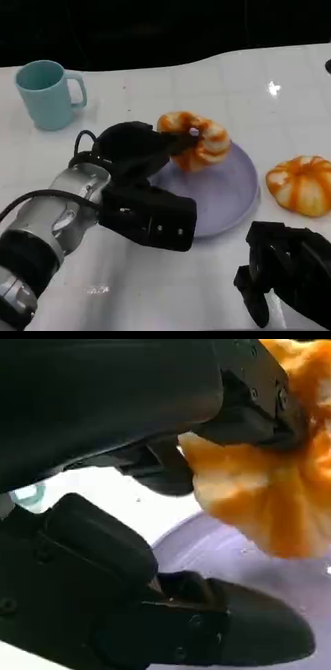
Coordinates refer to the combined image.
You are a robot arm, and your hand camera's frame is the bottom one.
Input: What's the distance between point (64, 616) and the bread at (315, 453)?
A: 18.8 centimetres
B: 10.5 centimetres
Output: B
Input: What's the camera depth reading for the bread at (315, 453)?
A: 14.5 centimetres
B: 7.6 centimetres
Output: A
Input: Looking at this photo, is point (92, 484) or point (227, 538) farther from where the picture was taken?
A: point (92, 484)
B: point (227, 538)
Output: A
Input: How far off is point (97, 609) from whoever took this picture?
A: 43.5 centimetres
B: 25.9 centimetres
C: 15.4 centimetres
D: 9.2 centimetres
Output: D
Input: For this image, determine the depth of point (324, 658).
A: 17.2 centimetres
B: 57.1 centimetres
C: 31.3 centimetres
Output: A
